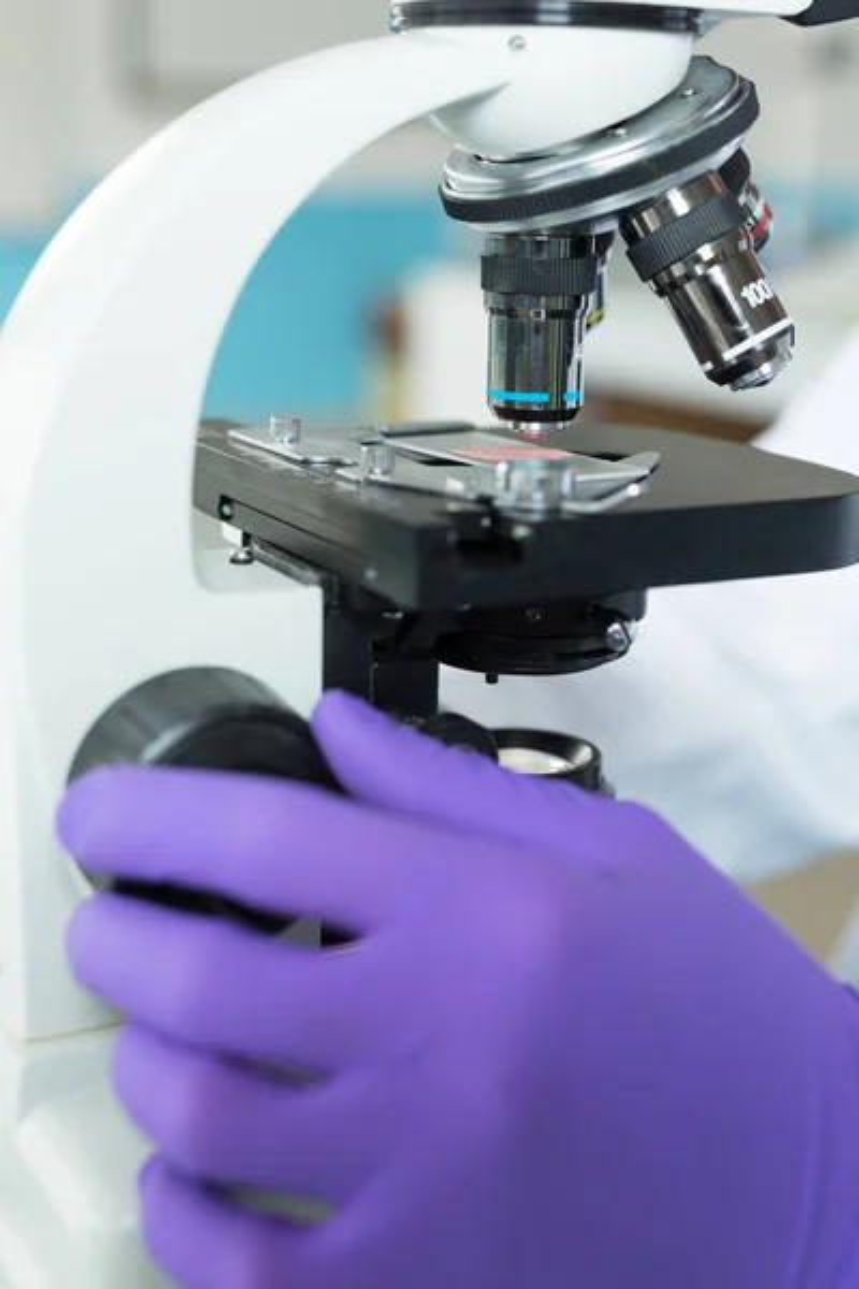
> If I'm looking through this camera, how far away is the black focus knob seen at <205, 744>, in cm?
40.7 cm.
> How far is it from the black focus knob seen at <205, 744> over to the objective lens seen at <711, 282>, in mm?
140 mm.
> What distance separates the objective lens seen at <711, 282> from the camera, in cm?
46.1 cm.
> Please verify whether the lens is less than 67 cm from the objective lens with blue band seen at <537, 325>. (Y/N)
Y.
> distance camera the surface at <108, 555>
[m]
0.418 m.
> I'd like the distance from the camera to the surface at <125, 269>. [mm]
417 mm.
